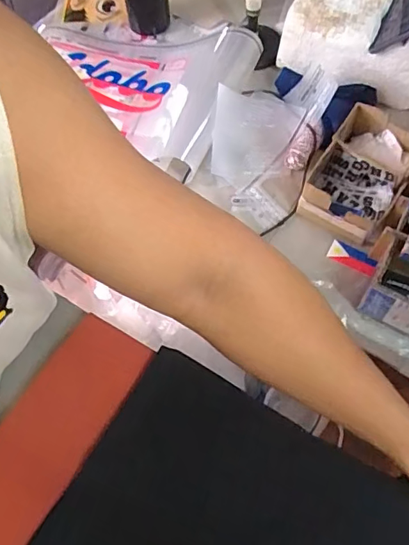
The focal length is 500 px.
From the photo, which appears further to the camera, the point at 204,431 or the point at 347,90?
the point at 347,90

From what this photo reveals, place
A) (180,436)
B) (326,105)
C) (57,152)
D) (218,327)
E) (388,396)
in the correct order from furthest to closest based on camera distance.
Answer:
1. (326,105)
2. (180,436)
3. (388,396)
4. (218,327)
5. (57,152)

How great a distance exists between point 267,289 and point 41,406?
25.6 centimetres

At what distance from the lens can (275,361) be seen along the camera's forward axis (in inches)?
15.17

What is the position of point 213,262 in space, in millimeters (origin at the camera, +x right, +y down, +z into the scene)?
(6, -7, 338)

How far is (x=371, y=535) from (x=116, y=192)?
0.348 m

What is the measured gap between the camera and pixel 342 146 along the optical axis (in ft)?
2.285

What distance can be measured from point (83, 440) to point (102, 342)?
0.284 ft

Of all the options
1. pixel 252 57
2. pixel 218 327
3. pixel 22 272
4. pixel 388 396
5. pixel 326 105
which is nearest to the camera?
pixel 22 272

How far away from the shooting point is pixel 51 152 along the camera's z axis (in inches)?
9.61

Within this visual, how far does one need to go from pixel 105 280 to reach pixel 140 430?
0.652 ft

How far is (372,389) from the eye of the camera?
0.404m

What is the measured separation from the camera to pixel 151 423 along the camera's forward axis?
47.0 centimetres

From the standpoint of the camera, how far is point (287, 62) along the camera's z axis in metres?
0.821

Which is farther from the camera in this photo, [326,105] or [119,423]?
[326,105]

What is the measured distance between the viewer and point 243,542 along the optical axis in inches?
17.08

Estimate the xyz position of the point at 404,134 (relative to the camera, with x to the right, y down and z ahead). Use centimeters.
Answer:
(29.1, -20.1, 72.6)

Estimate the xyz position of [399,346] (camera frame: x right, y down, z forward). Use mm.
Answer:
(234, 88, 628)

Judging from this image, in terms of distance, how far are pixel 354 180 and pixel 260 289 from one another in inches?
16.21

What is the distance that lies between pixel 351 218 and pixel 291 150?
159mm

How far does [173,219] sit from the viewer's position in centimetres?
31.1

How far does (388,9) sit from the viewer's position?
763 millimetres

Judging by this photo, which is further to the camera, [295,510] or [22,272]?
[295,510]
